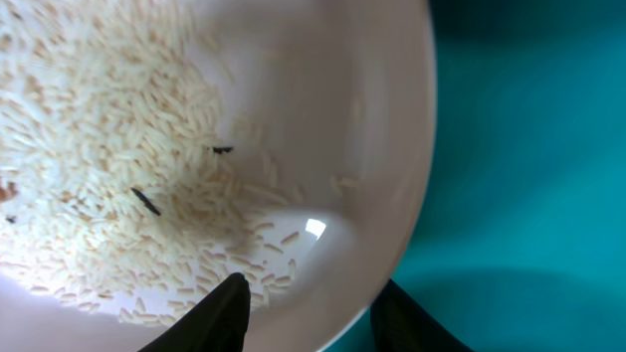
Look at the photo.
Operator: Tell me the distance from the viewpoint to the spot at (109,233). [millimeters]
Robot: 101 millimeters
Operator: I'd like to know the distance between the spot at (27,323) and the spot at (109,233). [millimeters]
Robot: 65 millimeters
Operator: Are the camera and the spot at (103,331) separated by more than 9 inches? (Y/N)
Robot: N
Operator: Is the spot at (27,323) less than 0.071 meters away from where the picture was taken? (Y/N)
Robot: N
